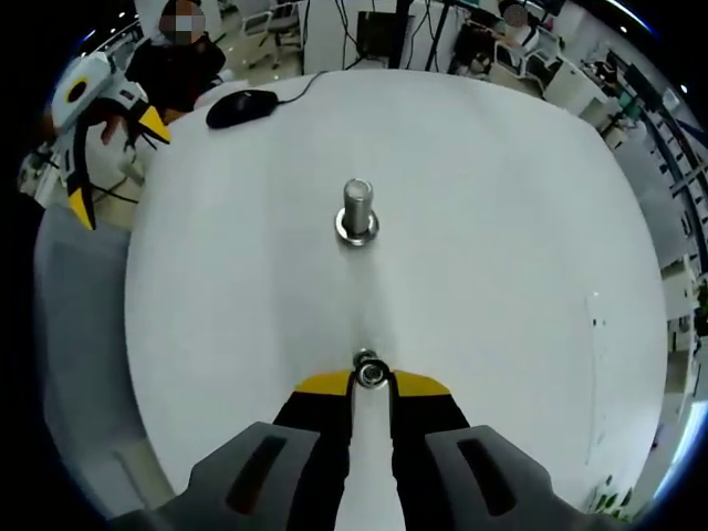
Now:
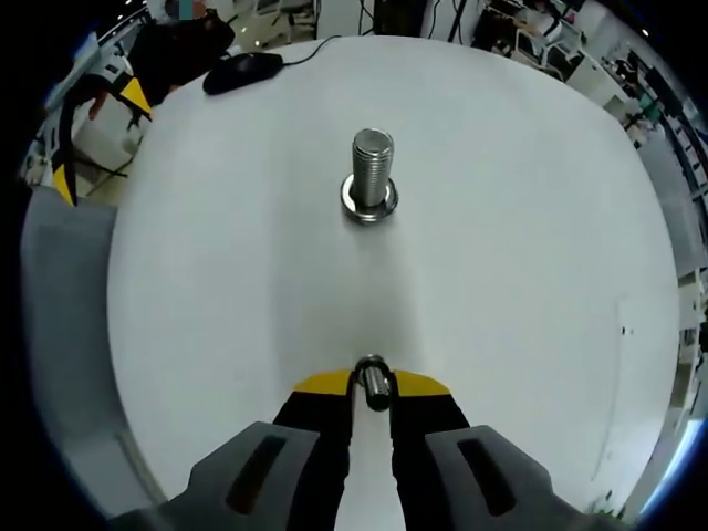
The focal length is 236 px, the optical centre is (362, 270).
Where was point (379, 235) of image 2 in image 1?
[367, 254]
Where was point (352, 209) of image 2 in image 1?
[344, 236]
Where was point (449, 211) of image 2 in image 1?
[424, 233]
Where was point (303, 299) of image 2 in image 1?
[307, 310]
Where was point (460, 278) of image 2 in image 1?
[436, 287]
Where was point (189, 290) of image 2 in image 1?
[206, 307]
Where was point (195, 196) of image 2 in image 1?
[206, 225]
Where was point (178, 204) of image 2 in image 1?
[191, 231]
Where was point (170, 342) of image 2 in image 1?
[188, 353]
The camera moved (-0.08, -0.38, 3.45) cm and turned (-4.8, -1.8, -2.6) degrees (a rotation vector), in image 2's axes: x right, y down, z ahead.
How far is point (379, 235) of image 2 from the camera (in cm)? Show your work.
Match in image 1: (367, 254)
Lens distortion: small
Corrected for the turn = (367, 254) rotated by (4.8, 1.8, 2.6) degrees = (376, 234)
Disparity in x = 376 - 379 = -3 px, too small to triangulate
Depth: about 15.4 cm
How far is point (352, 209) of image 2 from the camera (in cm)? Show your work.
Match in image 1: (344, 236)
Lens distortion: small
Corrected for the turn = (344, 236) rotated by (4.8, 1.8, 2.6) degrees = (353, 215)
Disparity in y = 215 - 209 = 6 px, too small to triangulate
Depth: about 14.0 cm
